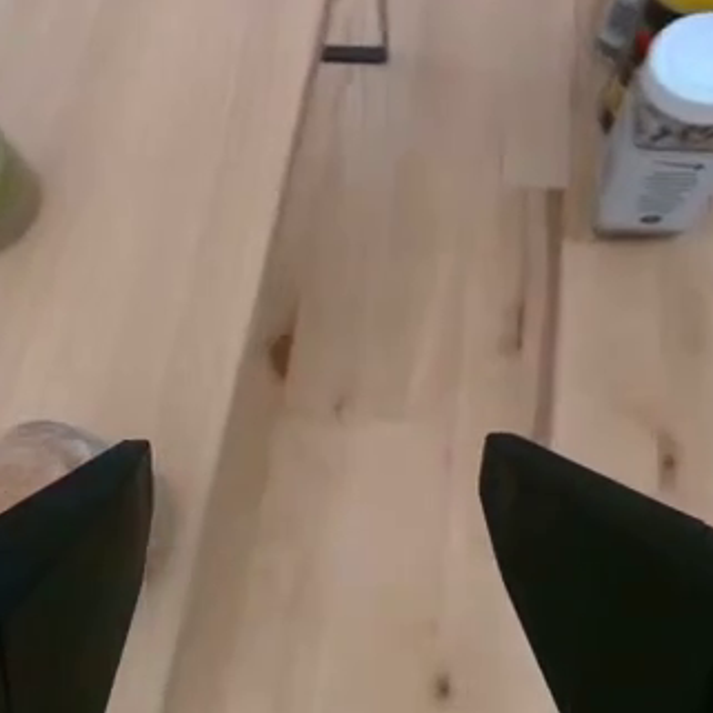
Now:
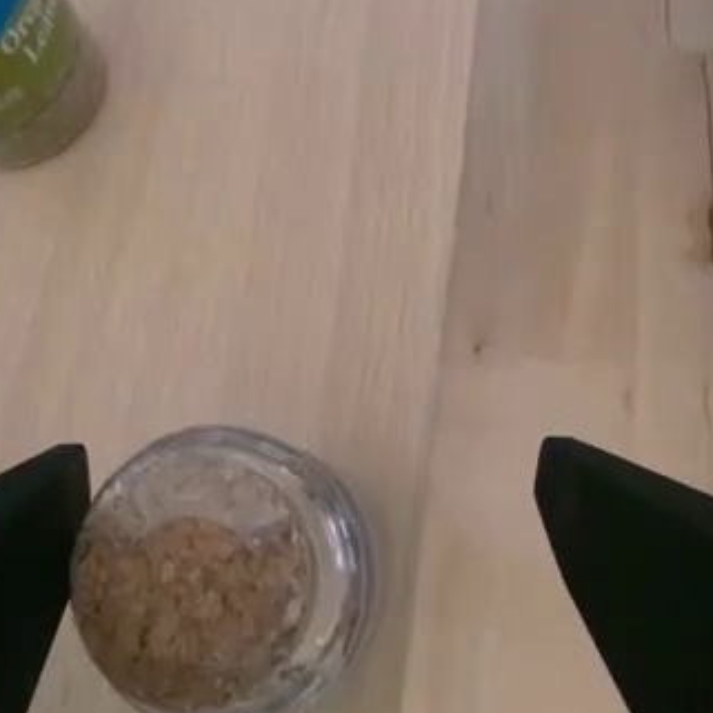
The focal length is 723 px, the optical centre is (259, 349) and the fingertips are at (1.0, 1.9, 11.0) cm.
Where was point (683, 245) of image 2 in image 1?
[497, 336]
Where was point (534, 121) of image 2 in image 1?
[395, 233]
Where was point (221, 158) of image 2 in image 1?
[110, 259]
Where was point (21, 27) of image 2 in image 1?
out of view
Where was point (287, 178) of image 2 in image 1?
[152, 276]
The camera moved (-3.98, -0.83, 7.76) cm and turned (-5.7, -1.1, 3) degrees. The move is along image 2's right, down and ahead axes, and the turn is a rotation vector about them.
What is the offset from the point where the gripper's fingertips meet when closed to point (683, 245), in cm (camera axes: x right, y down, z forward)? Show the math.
In image 1: (497, 336)
Lens distortion: small
With the camera's turn undone = (497, 336) rotated by (5.7, 1.1, -3) degrees = (511, 250)
Parallax in x = 511 - 683 = -172 px
Pixels from centre = 511 - 259 = 252 px
Depth = (focal length · move right - pixels from centre · move ahead) / parallax = (723 · (-3.98) - 252 · 7.76) / (-172) = (-2877.54 - 1955.52) / (-172) = -4833.06 / (-172) = 28.1 cm
Right of the camera ≈ 16.7 cm
Down from the camera ≈ -4.1 cm
Offset = (right, down, depth) - fingertips = (16.7, -4.1, 28.1) - (1.0, 1.9, 11.0) = (15.7, -6.0, 17.1) cm
If I closed now, would that point be between the fingertips? no
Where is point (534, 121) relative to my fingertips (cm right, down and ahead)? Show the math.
In image 1: (395, 233)
Lens distortion: small
With the camera's turn undone = (395, 233) rotated by (5.7, 1.1, -3) degrees = (404, 150)
Parallax in x = 404 - 534 = -130 px
Pixels from centre = 404 - 259 = 145 px
Depth = (focal length · move right - pixels from centre · move ahead) / parallax = (723 · (-3.98) - 145 · 7.76) / (-130) = (-2877.54 - 1125.2) / (-130) = -4002.74 / (-130) = 30.8 cm
Right of the camera = (x - centre x) · depth / focal length = (534 - 259) · 30.8 / 723 = 11.7 cm
Down from the camera = (y - centre y) · depth / focal length = (121 - 349) · 30.8 / 723 = -9.7 cm
Offset = (right, down, depth) - fingertips = (11.7, -9.7, 30.8) - (1.0, 1.9, 11.0) = (10.7, -11.6, 19.8) cm
If I closed now, would that point be between the fingertips? no
